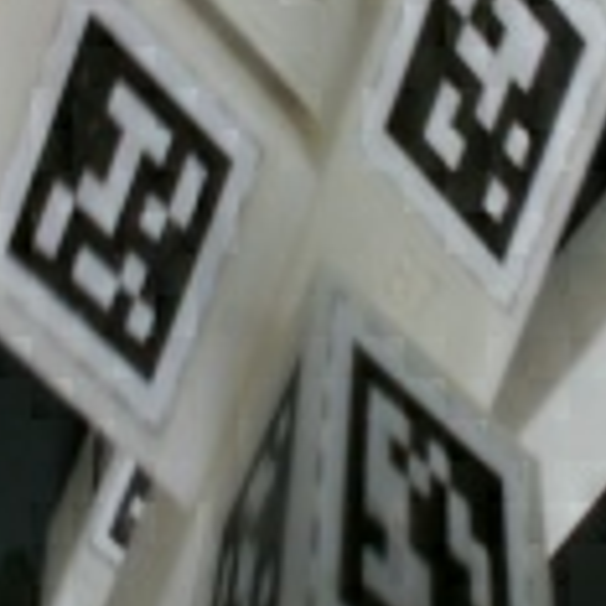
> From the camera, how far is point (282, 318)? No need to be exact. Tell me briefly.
About 11 cm from the camera.
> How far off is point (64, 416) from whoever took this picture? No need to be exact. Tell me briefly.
Maybe 21 cm.
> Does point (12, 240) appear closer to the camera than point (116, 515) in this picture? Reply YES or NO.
YES
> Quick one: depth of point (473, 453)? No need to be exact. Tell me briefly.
9 cm, roughly.
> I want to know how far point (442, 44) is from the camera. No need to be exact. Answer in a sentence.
Point (442, 44) sits about 11 cm away.
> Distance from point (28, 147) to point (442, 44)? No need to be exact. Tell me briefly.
Straight line: 5 cm.
